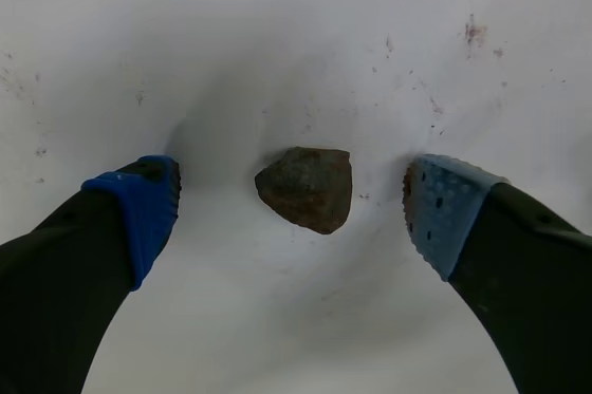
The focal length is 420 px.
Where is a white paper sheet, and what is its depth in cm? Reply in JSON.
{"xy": [233, 42], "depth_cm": 10.1}
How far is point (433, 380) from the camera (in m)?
0.164
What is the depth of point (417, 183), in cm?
11.3
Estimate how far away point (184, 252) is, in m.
0.133
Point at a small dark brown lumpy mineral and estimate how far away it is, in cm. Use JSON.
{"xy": [306, 189], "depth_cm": 9.8}
